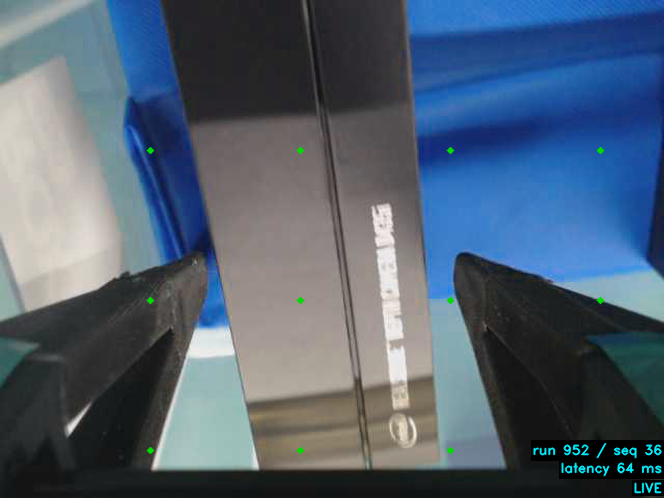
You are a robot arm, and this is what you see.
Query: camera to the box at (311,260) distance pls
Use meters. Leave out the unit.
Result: 0.168
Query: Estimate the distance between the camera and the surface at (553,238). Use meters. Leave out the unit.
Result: 0.280
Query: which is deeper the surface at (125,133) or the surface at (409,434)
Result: surface at (125,133)
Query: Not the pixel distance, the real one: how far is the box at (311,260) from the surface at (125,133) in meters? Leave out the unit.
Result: 0.095
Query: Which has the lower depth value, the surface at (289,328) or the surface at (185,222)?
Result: surface at (289,328)
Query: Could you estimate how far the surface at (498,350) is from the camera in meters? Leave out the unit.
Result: 0.142
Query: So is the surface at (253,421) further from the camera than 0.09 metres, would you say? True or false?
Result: true
